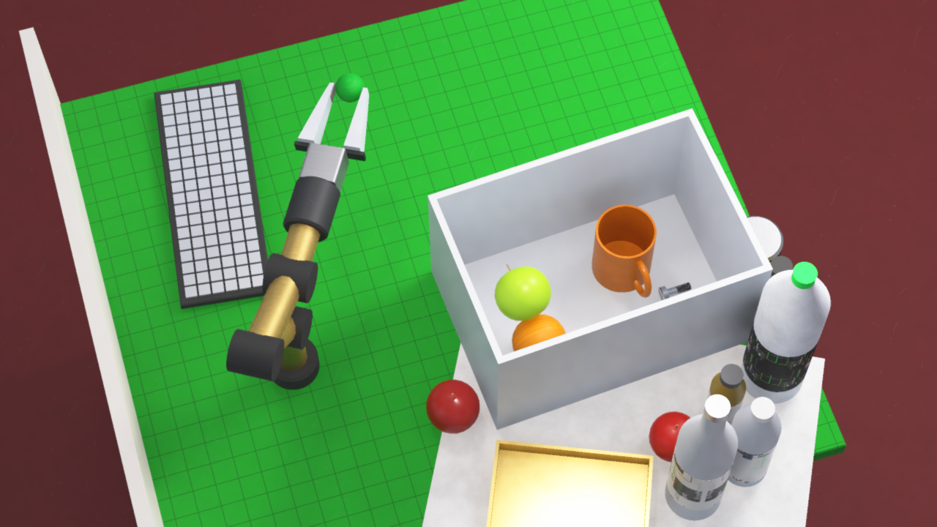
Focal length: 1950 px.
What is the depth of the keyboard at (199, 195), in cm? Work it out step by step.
Physical size: about 13.0 cm
Edges: (166, 200), (256, 187)
Size in pixels = sqrt((256 - 166)^2 + (200 - 187)^2) = 91 px
Depth = focal length * physical size / size in pixels = 1950 * 13.0 / 91 = 278.6 cm
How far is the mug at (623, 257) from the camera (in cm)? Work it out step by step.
Physical size: about 12.4 cm
Edges: (620, 292), (628, 205)
Size in pixels = sqrt((628 - 620)^2 + (292 - 205)^2) = 87 px
Depth = focal length * physical size / size in pixels = 1950 * 12.4 / 87 = 277.9 cm
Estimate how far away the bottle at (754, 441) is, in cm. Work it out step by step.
Physical size: about 5.1 cm
Edges: (737, 441), (777, 443)
Size in pixels = sqrt((777 - 737)^2 + (443 - 441)^2) = 40 px
Depth = focal length * physical size / size in pixels = 1950 * 5.1 / 40 = 248.6 cm
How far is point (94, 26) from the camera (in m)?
3.972
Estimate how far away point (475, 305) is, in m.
2.506
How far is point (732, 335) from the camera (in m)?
2.681
